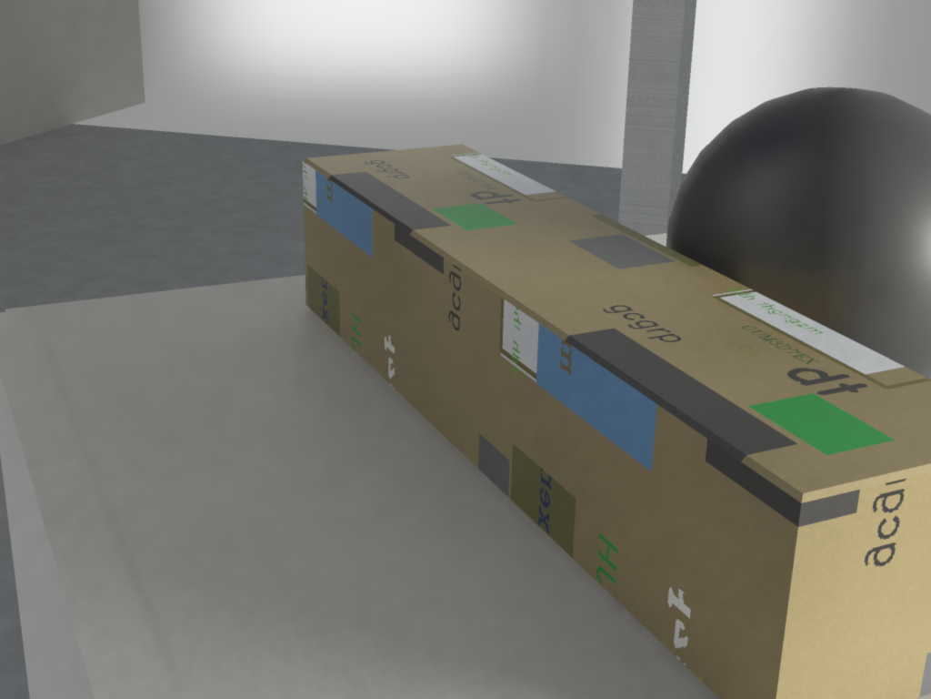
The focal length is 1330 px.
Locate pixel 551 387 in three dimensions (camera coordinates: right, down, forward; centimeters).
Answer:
(1.4, 0.6, 22.1)

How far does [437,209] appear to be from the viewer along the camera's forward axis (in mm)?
281

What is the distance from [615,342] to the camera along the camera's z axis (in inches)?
8.34

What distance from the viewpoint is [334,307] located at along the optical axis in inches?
12.40

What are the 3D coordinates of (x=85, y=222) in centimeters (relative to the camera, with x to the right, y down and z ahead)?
(-119.9, -40.0, 419.8)

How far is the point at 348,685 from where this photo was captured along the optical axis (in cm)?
19.0

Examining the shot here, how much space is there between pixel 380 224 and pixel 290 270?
11.675 ft

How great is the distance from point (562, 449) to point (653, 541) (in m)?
0.028

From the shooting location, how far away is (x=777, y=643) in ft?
0.569

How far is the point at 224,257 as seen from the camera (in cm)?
390.3

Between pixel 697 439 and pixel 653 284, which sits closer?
pixel 697 439

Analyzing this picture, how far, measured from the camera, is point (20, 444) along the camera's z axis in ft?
0.854

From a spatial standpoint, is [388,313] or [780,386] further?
[388,313]

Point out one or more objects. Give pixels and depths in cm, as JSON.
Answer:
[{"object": "ball", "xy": [822, 214], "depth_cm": 24.4}]

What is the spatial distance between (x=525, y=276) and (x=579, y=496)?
45 millimetres

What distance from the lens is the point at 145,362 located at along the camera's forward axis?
0.299 metres

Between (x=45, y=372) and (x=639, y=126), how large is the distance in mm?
3342

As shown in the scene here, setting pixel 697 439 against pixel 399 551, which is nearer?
pixel 697 439
